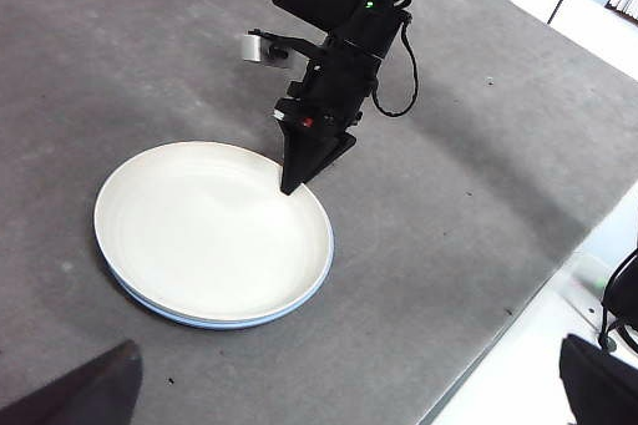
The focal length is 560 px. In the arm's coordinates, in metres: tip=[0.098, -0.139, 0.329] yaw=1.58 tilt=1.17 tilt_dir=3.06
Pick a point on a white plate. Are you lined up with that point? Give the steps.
White plate: at (203, 241)
Spot straight below the gripper: below the picture
Offset right in the picture ≈ -0.078 m
Offset up in the picture ≈ 0.291 m
Picture right, in the arm's axes = (cos(yaw), sin(yaw)) = (cos(1.58), sin(1.58)) = (-0.009, 1.000)
Picture up, in the arm's axes = (-sin(yaw), cos(yaw)) = (-1.000, -0.009)
Move = offset right × picture right + offset up × picture up = -0.078 × (-0.009, 1.000) + 0.291 × (-1.000, -0.009) = (-0.290, -0.081) m
Target = tip + move = (0.098, -0.139) + (-0.290, -0.081) = (-0.192, -0.220) m
Distance to move = √((-0.290)² + (-0.081)²) = 0.301 m
Lined up (within 0.02 m)? 0.301 ≥ 0.02, so no
